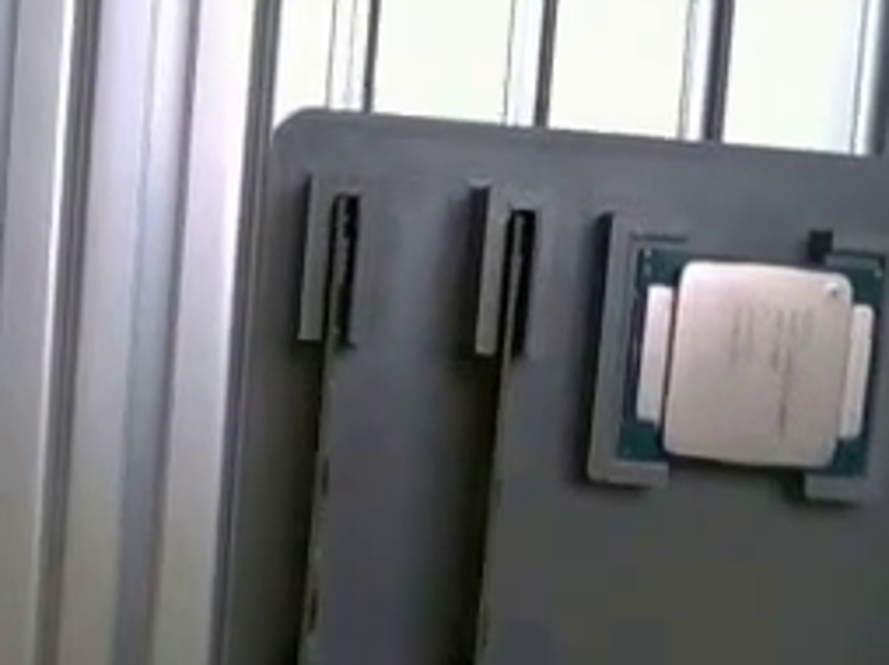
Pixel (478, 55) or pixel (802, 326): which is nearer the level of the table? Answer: Pixel (478, 55).
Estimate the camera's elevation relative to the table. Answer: ~0.312 metres.
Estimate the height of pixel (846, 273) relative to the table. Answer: ~0.019 metres.
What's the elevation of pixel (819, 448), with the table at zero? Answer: ~0.022 metres.
